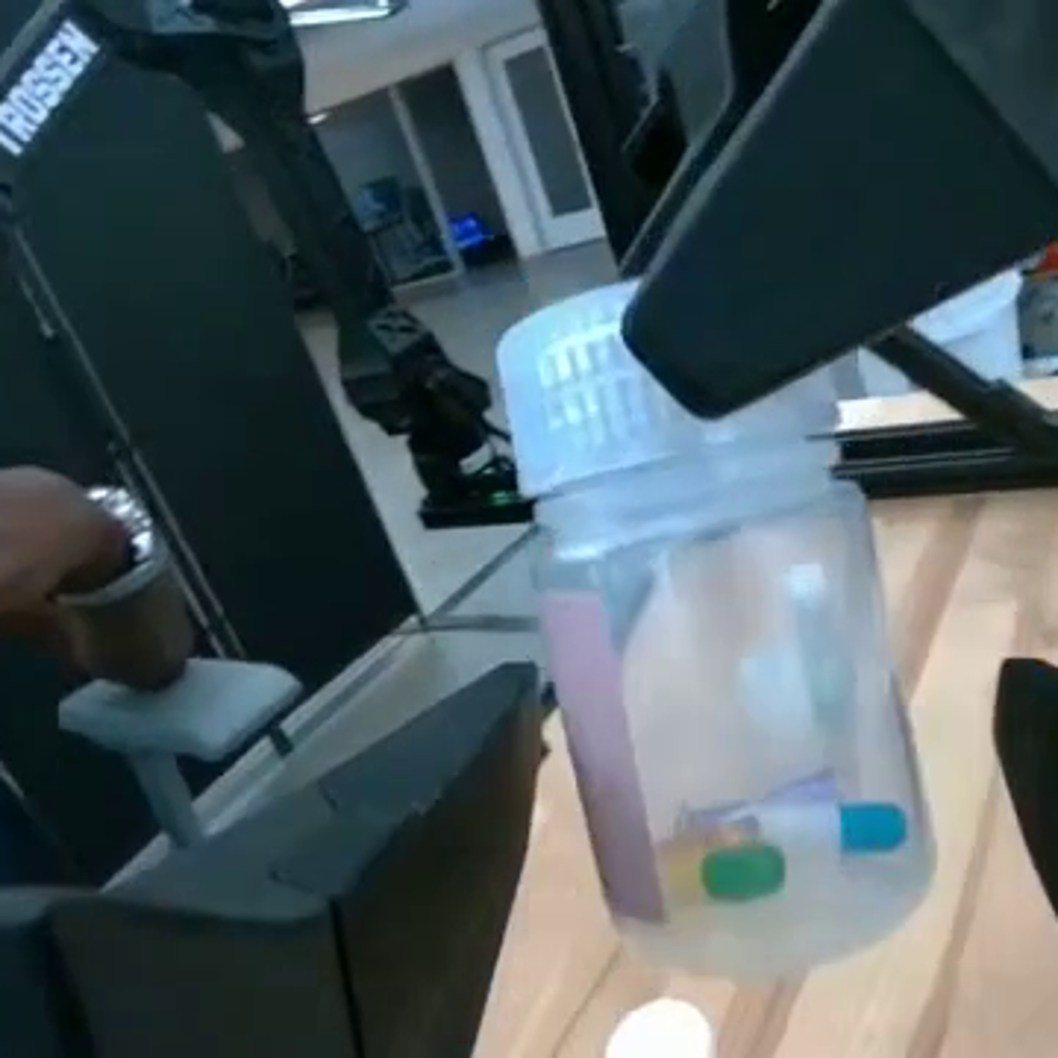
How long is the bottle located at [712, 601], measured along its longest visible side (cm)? 5.1
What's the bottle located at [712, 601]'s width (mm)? 32
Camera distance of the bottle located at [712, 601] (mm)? 81
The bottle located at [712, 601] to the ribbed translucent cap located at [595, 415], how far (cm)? 1.9
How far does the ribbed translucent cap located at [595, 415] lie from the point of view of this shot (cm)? 8.1
